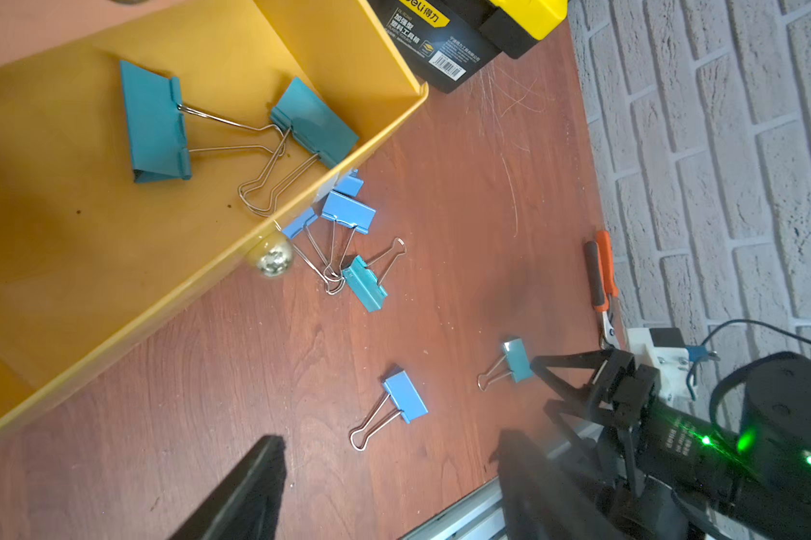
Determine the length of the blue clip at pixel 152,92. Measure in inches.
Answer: 2.1
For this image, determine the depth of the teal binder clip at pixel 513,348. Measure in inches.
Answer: 17.0
